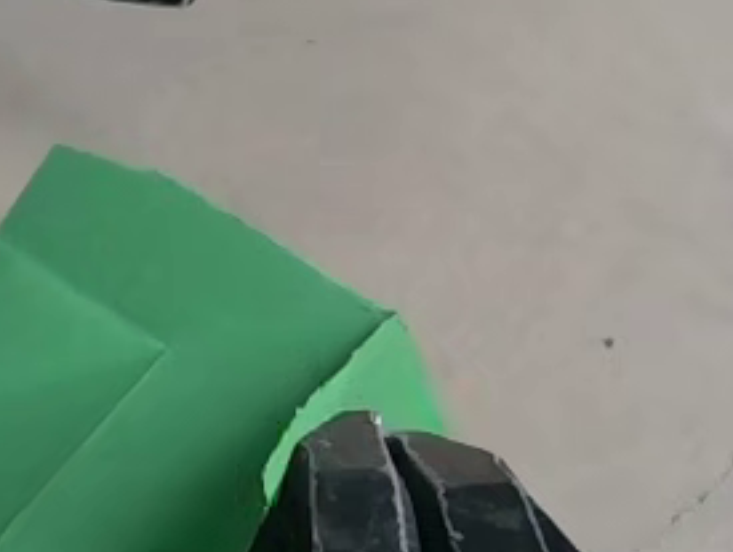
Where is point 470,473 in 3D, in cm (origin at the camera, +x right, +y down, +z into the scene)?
(0.8, 1.5, 8.0)

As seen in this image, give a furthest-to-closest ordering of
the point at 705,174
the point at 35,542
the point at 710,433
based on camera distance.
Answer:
the point at 705,174
the point at 710,433
the point at 35,542

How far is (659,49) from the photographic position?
10.51 inches

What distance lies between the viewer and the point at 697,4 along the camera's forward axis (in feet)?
0.920

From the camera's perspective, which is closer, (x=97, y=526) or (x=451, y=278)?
(x=97, y=526)

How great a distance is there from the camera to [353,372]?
0.584 ft

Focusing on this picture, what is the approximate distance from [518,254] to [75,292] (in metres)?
0.090

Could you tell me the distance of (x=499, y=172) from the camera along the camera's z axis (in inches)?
9.29

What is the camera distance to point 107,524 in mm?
153

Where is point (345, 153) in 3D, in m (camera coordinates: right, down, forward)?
(-0.005, -0.027, 0.239)

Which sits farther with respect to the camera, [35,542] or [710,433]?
[710,433]

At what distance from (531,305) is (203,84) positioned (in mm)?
100

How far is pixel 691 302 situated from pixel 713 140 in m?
0.052

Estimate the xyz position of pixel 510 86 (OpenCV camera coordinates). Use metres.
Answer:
(0.034, -0.045, 0.257)

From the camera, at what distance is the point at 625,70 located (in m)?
0.261

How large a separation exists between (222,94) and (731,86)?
0.123 m

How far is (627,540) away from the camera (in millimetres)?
173

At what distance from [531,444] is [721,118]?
107 millimetres

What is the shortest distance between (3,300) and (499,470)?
13.1 centimetres

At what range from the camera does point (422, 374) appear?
0.191 metres

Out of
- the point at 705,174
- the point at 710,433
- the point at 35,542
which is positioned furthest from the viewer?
the point at 705,174

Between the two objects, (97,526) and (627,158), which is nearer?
(97,526)

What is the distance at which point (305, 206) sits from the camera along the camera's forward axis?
227 millimetres
